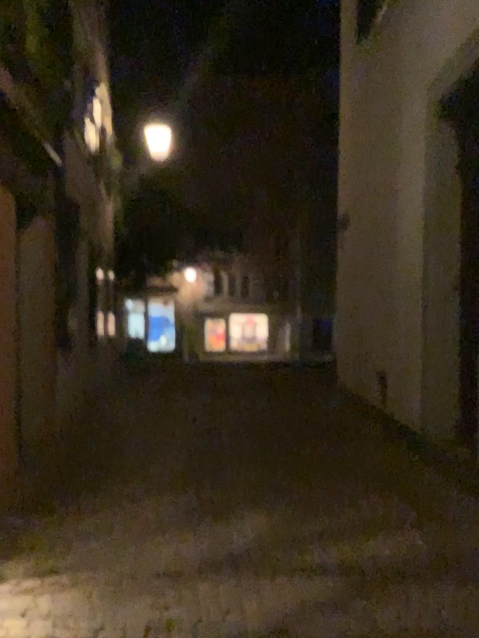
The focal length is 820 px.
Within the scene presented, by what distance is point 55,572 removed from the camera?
3.80m

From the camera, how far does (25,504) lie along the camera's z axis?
495 centimetres

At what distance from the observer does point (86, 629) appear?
126 inches

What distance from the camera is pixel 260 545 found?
4241 millimetres

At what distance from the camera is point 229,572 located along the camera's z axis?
3860mm

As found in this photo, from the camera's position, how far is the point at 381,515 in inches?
186

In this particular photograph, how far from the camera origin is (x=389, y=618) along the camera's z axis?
3.33 meters
